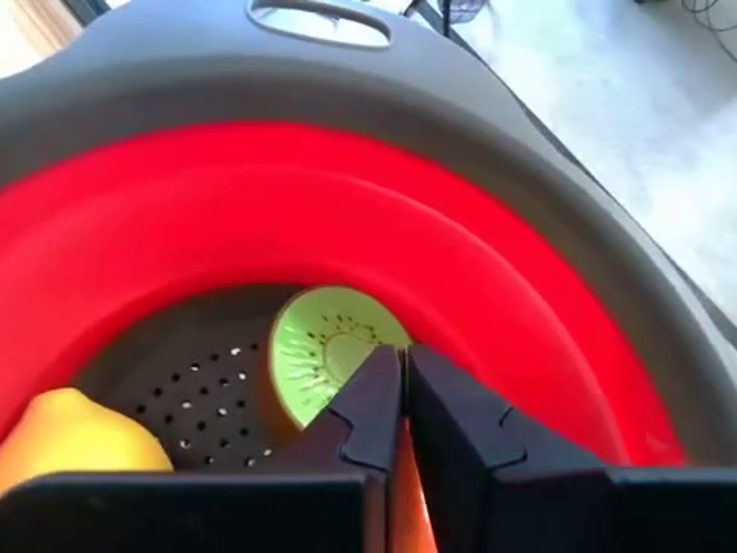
| depth order the point at column 258, row 186 vs the point at column 485, row 43 - farther | The point at column 485, row 43 |
| the red bowl near column 505, row 292/the yellow lemon near column 76, row 438 farther from lens | The red bowl |
| range the yellow lemon near column 76, row 438 to the red bowl near column 505, row 292 | 11.3cm |
| the point at column 149, row 209 minus the point at column 120, row 76 depth | 2.2cm |
| the point at column 277, row 115 depth from viewpoint | 11.8cm |
| lens-to-point at column 667, row 37 distance | 208.0cm |
| the point at column 676, row 515 depth | 3.6cm |
